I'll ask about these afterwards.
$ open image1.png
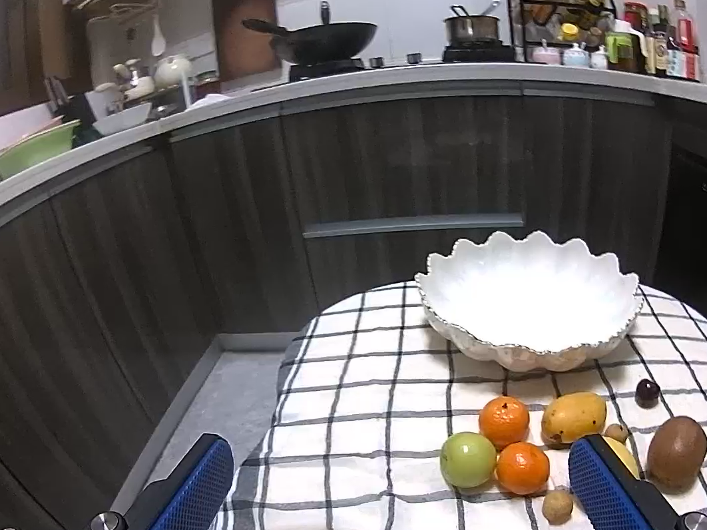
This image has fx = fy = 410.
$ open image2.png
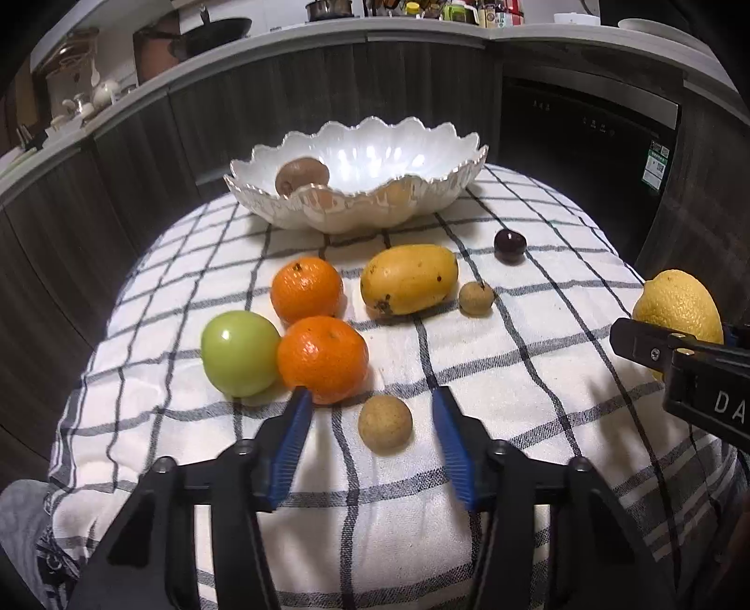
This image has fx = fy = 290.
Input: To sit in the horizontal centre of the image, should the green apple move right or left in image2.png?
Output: right
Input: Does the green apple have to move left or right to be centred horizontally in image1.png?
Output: left
